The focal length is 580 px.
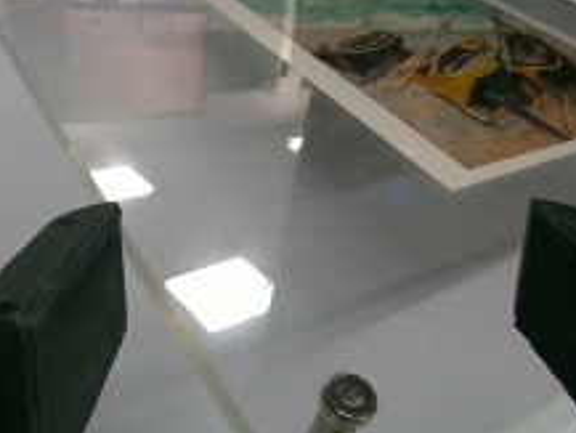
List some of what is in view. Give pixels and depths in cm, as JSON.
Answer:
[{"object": "corner pin", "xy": [333, 415], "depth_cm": 7.0}]

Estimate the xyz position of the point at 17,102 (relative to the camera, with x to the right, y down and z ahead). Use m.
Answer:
(-0.087, -0.037, 0.181)

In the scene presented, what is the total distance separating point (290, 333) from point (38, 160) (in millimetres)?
91

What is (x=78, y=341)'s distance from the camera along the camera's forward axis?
74mm

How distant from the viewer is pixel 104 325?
8.3 cm

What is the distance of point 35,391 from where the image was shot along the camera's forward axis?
63 mm

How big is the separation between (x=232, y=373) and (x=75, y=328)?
0.072 metres

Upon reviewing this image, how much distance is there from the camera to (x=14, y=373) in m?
0.062

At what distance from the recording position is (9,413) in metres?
0.062

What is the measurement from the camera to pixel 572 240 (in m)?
0.088

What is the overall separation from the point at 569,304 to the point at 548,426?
0.109 meters

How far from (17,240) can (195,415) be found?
0.066 meters

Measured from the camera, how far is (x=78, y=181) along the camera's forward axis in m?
0.171

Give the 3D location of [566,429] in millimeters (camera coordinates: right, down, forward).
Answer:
(85, 65, 180)

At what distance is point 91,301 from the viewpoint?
78 mm
